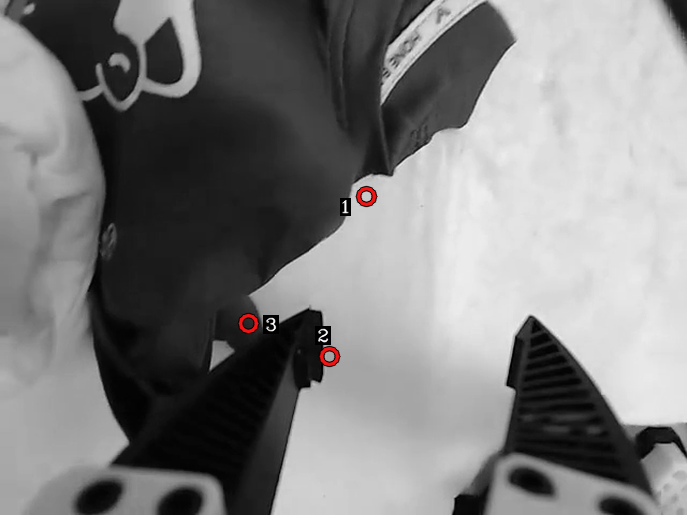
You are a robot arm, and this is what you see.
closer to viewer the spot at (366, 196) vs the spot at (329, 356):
The spot at (366, 196).
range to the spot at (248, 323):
8.5 inches.
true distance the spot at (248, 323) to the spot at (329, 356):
1.9 inches.
